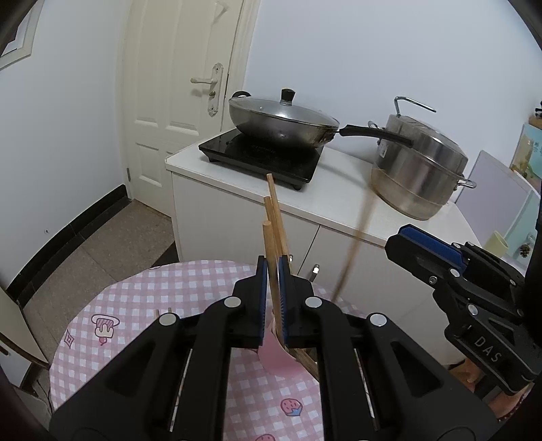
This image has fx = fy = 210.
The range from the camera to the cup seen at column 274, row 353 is 0.176 m.
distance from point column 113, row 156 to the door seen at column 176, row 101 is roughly 0.761 m
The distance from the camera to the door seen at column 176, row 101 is 0.902 m.
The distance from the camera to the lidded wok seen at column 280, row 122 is 0.440 m.
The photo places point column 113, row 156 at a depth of 1.191 m.
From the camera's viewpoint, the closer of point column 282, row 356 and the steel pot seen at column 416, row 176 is point column 282, row 356.
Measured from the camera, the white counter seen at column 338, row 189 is 0.519 m away.
